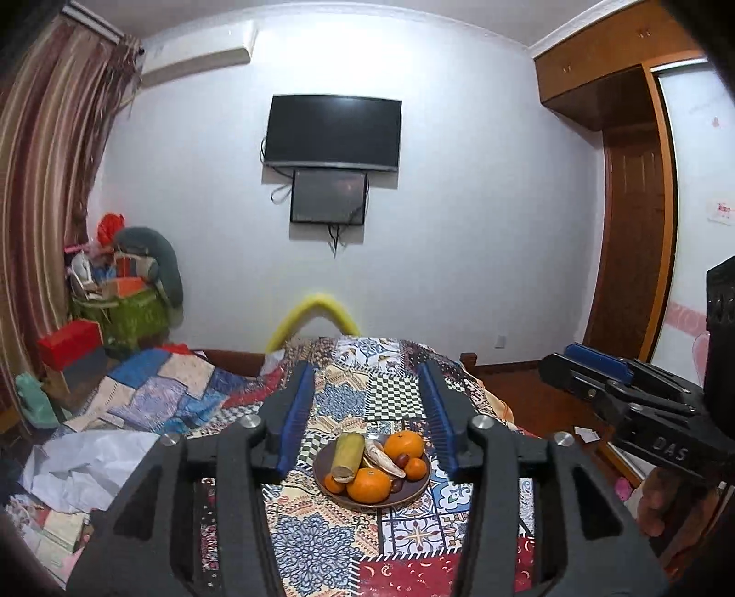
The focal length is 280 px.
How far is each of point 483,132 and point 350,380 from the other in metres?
1.64

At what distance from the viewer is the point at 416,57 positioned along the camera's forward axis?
1.28m

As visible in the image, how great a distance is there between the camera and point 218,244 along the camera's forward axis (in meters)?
1.46

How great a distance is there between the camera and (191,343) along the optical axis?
5.212 ft

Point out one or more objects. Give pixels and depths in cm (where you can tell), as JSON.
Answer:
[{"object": "yellow-green mango", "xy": [348, 455], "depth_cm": 35.9}, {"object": "patchwork-covered table", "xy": [317, 547]}, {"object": "wooden door", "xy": [634, 248]}, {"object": "peeled pale fruit", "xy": [384, 460], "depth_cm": 38.3}, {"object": "TV", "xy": [333, 133], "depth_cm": 131.7}, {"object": "quilted bed", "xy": [152, 391], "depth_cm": 71.5}]

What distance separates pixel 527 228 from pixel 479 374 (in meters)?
1.08

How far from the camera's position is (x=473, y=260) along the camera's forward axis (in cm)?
165.8

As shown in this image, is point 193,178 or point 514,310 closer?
point 193,178

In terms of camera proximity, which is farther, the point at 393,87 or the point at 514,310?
the point at 514,310

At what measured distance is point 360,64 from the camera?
4.162 ft

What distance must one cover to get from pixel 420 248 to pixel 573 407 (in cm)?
153.5

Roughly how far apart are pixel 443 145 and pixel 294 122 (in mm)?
862

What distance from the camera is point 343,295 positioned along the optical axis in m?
1.63

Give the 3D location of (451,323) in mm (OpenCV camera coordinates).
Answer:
(534, 179, 1758)

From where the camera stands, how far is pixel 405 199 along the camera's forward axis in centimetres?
152.1

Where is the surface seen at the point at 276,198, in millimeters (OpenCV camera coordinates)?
(-507, -543, 1445)

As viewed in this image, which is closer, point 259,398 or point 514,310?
point 259,398

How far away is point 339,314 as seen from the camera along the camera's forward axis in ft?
5.36
